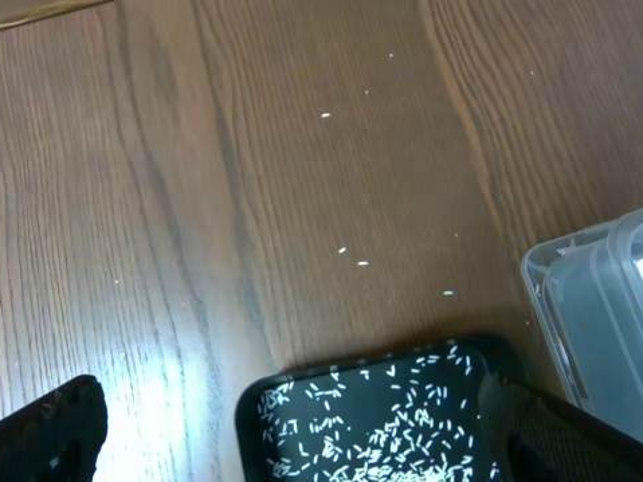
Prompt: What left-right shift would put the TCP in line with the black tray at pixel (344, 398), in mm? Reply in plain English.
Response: From here, 40 mm to the right.

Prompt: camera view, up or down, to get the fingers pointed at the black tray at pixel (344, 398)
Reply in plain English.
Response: It's down.

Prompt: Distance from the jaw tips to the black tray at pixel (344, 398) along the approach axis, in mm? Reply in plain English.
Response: 160 mm in the pointing direction.

